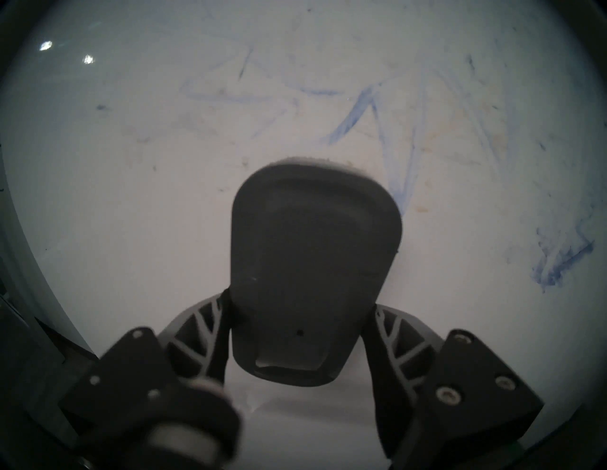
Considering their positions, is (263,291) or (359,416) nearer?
(263,291)

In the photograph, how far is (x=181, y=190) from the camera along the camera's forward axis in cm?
10.1

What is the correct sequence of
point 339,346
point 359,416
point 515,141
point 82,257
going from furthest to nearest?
point 359,416 → point 82,257 → point 339,346 → point 515,141

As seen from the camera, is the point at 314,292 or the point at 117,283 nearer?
the point at 314,292

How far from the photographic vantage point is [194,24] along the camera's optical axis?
0.067 metres

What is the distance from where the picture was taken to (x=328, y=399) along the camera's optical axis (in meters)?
0.174

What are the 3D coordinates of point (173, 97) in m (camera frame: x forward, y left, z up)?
(0.082, 0.050, 0.053)

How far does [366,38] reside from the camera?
0.064m

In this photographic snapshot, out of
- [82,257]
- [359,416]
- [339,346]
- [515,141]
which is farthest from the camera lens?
[359,416]

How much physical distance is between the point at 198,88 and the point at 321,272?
0.084 m

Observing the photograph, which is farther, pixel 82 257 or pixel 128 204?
pixel 82 257

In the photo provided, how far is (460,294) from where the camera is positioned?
0.105 m

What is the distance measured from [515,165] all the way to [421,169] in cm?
3.7

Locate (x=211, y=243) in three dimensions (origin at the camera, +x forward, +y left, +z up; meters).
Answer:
(0.113, 0.045, -0.005)

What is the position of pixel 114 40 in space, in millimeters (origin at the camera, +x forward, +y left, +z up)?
(71, 79, 82)

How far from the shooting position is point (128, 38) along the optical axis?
70mm

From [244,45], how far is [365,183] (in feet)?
0.205

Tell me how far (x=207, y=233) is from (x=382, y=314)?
8.8 centimetres

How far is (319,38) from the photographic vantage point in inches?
2.61

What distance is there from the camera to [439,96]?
6.9 centimetres

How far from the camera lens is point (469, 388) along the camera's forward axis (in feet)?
0.160

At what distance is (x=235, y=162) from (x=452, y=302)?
0.397ft

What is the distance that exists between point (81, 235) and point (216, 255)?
0.338 ft
